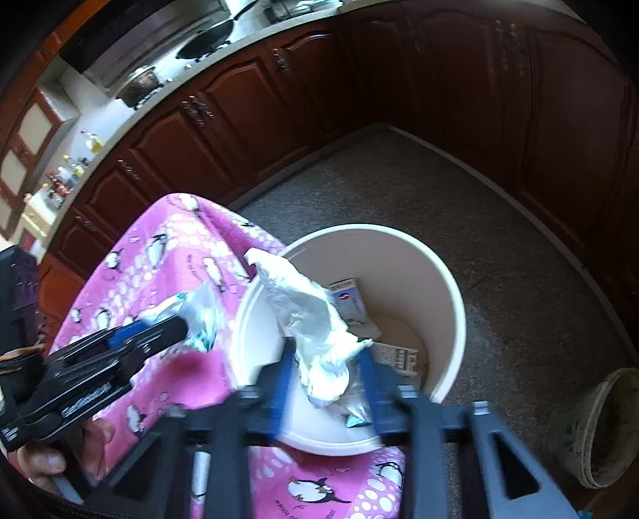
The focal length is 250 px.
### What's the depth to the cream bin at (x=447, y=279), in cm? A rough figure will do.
23 cm.

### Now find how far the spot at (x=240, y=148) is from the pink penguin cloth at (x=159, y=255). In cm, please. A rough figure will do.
96 cm.

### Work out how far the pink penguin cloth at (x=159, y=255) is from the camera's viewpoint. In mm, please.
282 mm.

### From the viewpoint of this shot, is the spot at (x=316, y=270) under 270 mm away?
Nope.

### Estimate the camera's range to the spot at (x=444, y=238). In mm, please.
756 mm.

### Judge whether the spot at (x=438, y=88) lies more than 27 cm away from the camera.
Yep.

